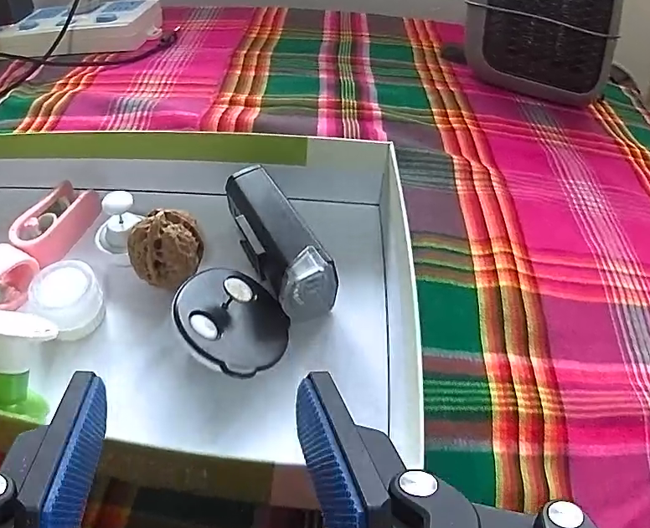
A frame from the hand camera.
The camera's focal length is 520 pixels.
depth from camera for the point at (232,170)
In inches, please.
About 9.1 in.
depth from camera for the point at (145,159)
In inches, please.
About 8.9 in.
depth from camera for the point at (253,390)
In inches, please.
About 6.7 in.
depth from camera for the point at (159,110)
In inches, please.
About 11.5 in.
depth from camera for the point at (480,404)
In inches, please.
About 6.8 in.
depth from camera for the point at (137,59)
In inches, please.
About 14.3 in.
